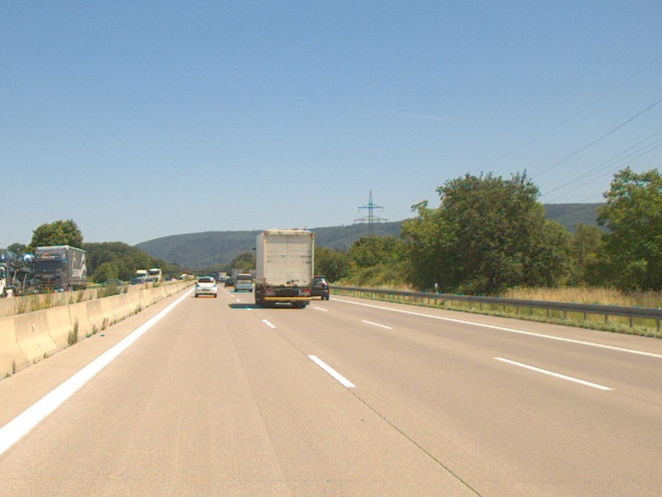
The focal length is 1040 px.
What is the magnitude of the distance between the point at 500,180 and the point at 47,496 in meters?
74.8

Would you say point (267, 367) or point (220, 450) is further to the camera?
point (267, 367)

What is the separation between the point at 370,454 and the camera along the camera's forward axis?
360 inches

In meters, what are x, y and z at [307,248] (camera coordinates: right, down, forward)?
(-1.20, -0.01, 51.89)

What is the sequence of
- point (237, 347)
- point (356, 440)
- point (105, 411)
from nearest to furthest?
point (356, 440)
point (105, 411)
point (237, 347)

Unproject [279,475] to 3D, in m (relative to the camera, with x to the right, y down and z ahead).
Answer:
(-0.40, 1.67, 8.02)

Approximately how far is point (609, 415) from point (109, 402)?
5913 millimetres

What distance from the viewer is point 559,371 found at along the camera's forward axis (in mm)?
18043

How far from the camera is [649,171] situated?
6492 cm

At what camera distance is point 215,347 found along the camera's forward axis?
75.3ft

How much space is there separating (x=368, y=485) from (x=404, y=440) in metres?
2.25

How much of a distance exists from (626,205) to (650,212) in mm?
1389

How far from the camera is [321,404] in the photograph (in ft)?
41.7

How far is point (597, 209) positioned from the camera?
6503cm

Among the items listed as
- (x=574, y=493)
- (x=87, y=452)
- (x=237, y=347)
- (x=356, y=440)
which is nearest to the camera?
(x=574, y=493)

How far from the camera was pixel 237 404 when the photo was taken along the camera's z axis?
12.5 metres

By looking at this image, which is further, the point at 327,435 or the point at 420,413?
the point at 420,413

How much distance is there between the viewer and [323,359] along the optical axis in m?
19.9

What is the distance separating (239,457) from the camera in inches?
351

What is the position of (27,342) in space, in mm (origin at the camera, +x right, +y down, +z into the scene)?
(-5425, 1600, 18201)

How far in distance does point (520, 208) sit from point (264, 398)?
6888cm

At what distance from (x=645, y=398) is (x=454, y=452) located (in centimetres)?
573

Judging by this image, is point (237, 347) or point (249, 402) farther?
point (237, 347)
